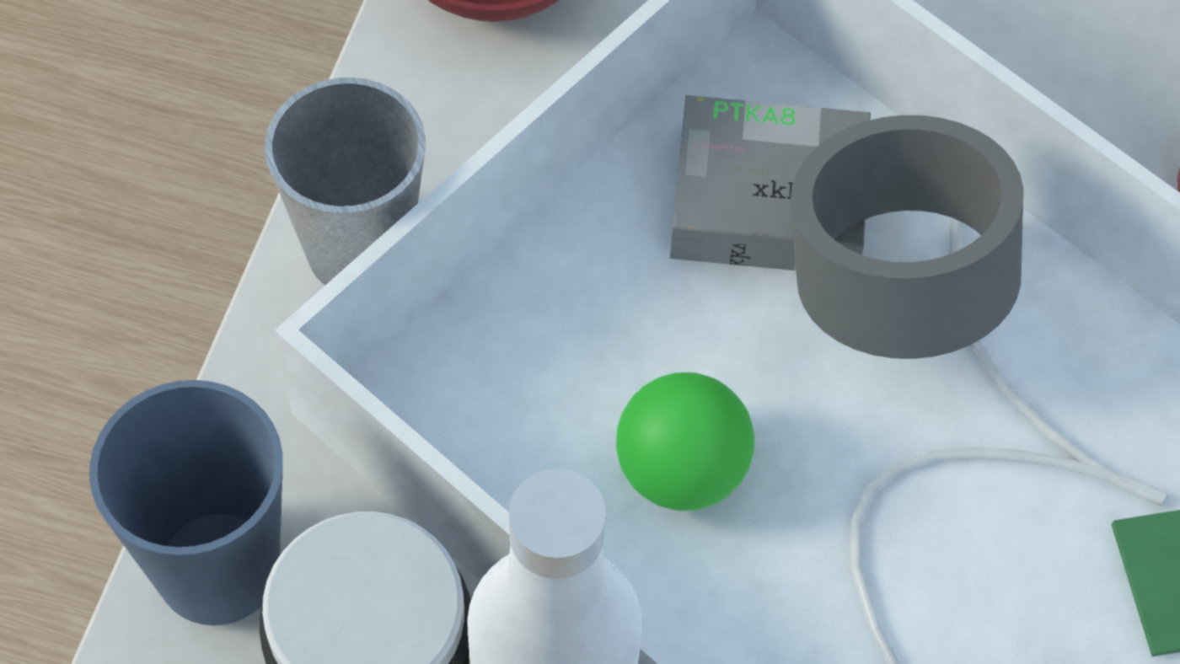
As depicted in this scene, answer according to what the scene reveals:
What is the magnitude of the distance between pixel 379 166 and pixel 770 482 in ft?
0.709

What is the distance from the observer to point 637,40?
3.327 ft

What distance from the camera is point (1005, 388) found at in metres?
1.004

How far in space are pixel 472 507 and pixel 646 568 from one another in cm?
9.7

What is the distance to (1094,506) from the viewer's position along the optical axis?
3.227 feet

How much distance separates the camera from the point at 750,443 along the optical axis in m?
0.952

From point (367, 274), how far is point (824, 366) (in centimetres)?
20.3

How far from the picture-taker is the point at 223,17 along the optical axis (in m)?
1.873

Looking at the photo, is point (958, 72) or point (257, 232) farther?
point (257, 232)

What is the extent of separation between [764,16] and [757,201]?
122 mm

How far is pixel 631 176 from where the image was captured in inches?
41.55

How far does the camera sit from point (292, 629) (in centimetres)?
83.5

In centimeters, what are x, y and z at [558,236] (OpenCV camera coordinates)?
(-1.4, -4.2, 104.0)

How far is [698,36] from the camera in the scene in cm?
106.6

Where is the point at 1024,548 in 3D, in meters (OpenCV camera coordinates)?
(0.179, 0.090, 0.974)

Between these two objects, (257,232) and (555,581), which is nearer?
(555,581)

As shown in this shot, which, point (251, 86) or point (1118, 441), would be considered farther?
point (251, 86)
